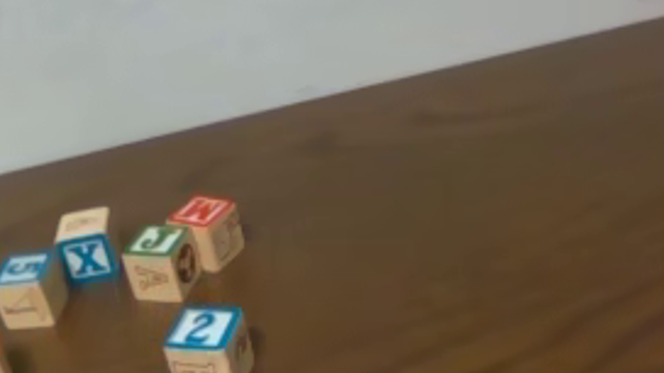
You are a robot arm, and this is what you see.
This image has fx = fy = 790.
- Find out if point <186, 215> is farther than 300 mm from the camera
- yes
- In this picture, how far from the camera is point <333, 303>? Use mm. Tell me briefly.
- Maybe 400 mm.
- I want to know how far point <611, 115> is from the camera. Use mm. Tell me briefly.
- Roughly 533 mm from the viewpoint.
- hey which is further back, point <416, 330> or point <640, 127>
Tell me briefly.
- Point <640, 127>, by depth.
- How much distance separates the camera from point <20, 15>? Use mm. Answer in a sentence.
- That's 552 mm.
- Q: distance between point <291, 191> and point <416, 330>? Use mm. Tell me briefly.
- Looks like 160 mm.
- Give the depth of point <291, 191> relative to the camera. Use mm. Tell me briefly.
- About 505 mm from the camera.
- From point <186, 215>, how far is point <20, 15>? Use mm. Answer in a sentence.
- It's about 231 mm.
